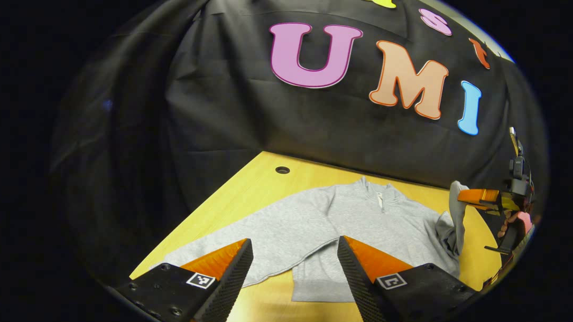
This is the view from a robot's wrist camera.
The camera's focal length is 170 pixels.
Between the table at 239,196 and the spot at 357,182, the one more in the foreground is the table at 239,196.
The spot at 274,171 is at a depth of 616 mm.
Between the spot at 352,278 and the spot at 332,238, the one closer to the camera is the spot at 352,278.
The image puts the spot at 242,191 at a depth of 495 mm.
